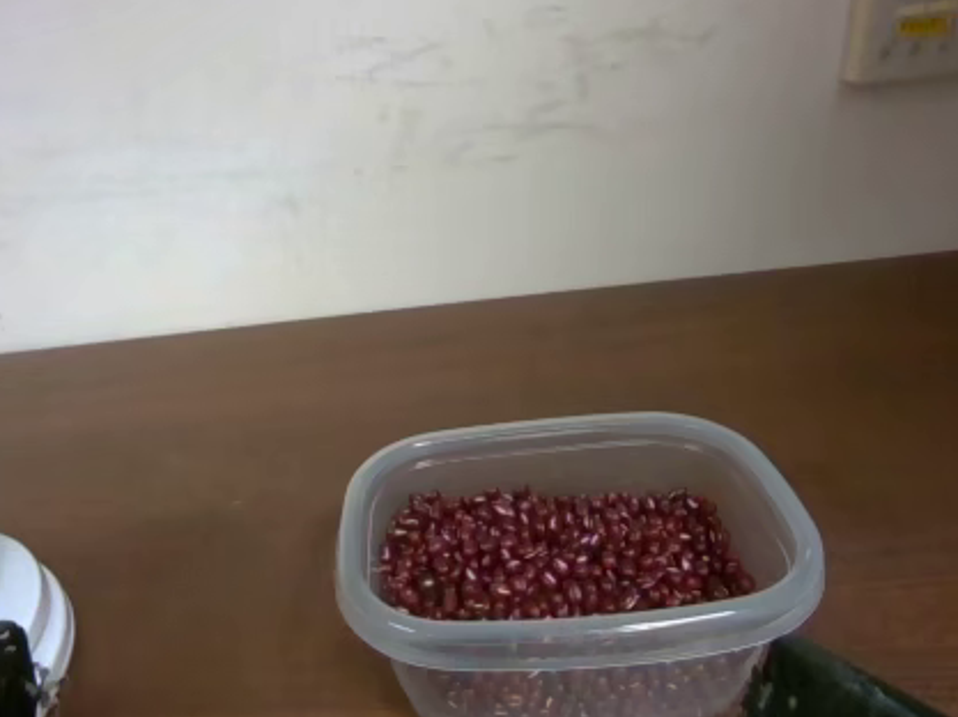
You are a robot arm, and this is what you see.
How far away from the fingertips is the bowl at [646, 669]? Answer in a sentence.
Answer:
The separation between the fingertips and the bowl at [646, 669] measures 17.3 centimetres.
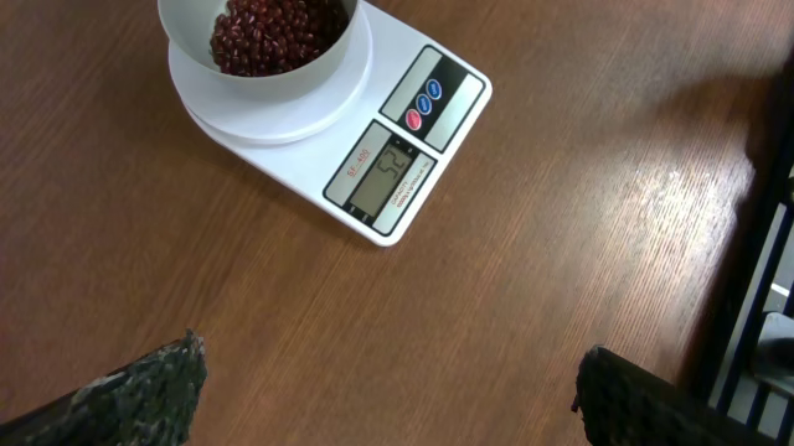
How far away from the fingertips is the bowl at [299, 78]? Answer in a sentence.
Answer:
The separation between the fingertips and the bowl at [299, 78] measures 20.2 centimetres.
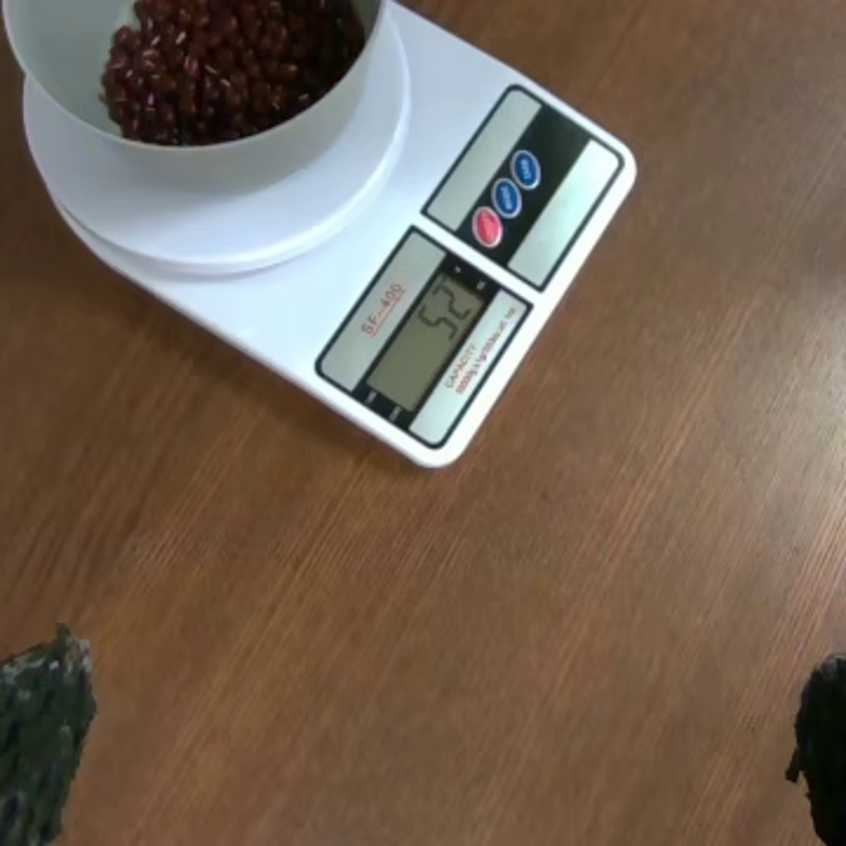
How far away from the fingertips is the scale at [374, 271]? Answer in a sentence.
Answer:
The separation between the fingertips and the scale at [374, 271] measures 21.4 centimetres.
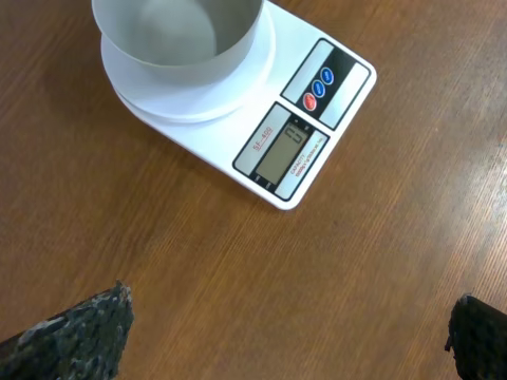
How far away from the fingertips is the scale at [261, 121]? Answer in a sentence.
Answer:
The separation between the fingertips and the scale at [261, 121] measures 21.4 centimetres.
